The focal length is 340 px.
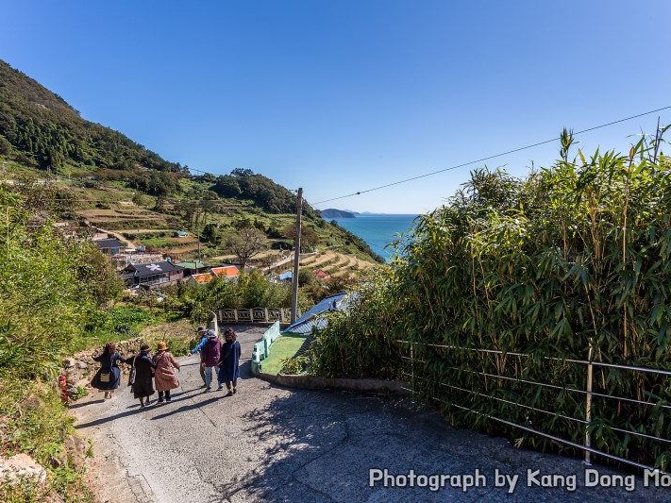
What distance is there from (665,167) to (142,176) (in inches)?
3380

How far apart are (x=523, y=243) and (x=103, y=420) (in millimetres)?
6167

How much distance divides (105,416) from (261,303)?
14.0 metres

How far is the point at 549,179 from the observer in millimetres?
3309

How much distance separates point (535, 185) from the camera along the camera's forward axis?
148 inches

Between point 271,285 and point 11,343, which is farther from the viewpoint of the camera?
point 271,285

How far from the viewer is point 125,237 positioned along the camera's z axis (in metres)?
47.4

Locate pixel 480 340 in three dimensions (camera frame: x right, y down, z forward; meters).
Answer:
(1.35, 0.83, 3.15)

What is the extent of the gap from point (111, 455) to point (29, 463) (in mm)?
1431

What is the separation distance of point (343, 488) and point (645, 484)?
7.11 ft

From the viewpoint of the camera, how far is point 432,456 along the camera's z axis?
309cm

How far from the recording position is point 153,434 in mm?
4387

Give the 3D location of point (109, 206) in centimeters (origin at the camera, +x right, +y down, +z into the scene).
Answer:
(-3831, -763, 5619)

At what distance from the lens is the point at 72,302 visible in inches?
234

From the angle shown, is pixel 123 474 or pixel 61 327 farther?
pixel 61 327

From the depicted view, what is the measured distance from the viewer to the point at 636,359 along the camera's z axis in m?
2.40

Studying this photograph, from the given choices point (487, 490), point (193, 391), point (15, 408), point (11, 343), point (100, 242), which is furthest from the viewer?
point (100, 242)

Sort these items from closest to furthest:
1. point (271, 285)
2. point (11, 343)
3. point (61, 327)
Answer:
1. point (11, 343)
2. point (61, 327)
3. point (271, 285)

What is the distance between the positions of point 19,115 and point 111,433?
9222 cm

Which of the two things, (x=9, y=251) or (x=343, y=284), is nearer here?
(x=9, y=251)

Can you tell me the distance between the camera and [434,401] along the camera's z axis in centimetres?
394

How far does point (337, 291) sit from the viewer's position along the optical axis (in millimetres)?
22832

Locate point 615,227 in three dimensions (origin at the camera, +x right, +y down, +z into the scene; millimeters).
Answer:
(1924, -161, 2337)
